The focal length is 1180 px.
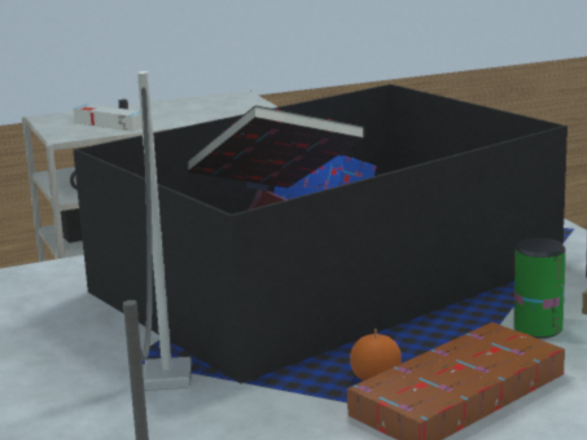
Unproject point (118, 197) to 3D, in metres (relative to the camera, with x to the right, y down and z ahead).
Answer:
(-0.236, -0.031, 1.618)

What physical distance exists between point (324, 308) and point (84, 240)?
414 mm

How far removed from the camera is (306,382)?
1460 millimetres

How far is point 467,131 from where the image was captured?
189.8 cm

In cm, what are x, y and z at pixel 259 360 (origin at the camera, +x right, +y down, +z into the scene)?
(-4.2, 17.5, 147.5)

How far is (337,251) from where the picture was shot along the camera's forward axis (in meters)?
1.509

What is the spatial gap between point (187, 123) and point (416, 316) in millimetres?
1396

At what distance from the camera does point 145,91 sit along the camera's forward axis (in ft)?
4.466

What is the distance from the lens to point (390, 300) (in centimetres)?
158.9

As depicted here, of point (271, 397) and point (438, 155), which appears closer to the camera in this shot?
point (271, 397)

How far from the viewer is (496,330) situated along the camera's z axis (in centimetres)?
149.2

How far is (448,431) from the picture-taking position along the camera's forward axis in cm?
131.5

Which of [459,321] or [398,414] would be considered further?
[459,321]

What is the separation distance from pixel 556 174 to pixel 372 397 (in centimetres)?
57.0

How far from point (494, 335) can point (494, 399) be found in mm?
136

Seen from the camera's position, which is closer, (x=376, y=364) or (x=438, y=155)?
(x=376, y=364)

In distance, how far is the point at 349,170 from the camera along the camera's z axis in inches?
69.41
